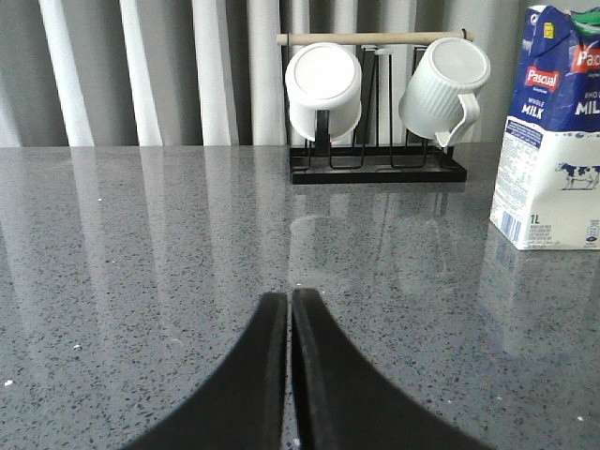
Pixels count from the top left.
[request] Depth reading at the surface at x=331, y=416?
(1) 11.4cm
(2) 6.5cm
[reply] (2)
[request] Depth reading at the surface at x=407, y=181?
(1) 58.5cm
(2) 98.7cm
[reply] (1)
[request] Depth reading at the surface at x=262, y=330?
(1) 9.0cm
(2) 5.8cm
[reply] (1)
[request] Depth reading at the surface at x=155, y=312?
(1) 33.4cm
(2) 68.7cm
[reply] (1)
